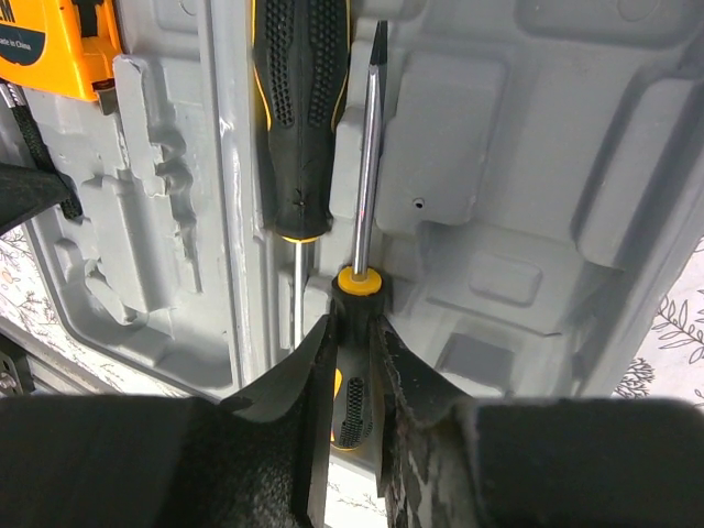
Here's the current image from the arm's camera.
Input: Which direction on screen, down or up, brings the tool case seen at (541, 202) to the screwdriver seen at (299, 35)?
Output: up
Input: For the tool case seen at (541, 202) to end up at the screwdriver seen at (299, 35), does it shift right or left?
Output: left
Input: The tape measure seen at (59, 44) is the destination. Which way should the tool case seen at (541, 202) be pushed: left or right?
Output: left
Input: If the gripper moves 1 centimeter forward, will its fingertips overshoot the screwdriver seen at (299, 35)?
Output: Nope.
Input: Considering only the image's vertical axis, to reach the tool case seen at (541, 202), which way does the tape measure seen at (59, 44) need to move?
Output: down
